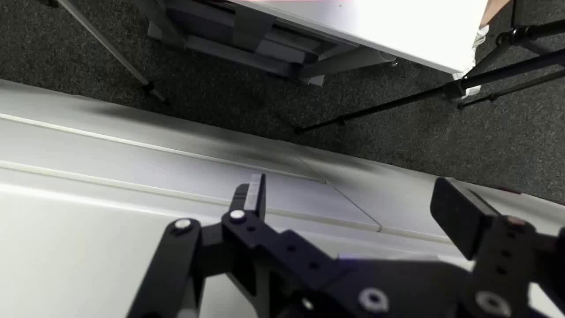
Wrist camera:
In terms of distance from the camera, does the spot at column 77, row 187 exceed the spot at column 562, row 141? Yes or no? No.
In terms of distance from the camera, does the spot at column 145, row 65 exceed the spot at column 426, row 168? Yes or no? No.
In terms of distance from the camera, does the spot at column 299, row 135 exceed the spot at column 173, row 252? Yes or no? Yes.
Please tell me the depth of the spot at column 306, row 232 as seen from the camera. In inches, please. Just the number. 10.7
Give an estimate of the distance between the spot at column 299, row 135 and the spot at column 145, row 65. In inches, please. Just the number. 24.4
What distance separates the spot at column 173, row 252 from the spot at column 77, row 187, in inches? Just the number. 7.1
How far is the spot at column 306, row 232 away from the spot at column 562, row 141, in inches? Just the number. 72.9
